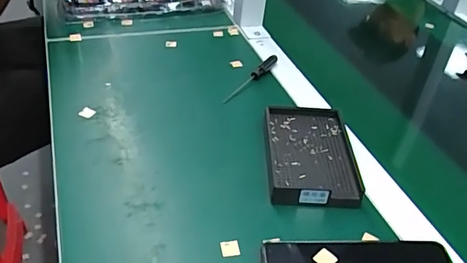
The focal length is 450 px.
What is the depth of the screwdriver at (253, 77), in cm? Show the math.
Opposite edges: (223, 103), (277, 57)
Actual size across the line of sight ~ 9.6 cm
Size in the image = sqrt((277 - 223)**2 + (103 - 57)**2) = 71 px
Distance = focal length * actual size / size in the image = 450 * 9.6 / 71 = 60.8 cm
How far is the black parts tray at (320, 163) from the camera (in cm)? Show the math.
Opposite edges: (314, 108), (314, 205)
Actual size across the line of sight ~ 10.6 cm
Size in the image = 205 - 108 = 97 px
Distance = focal length * actual size / size in the image = 450 * 10.6 / 97 = 49.2 cm
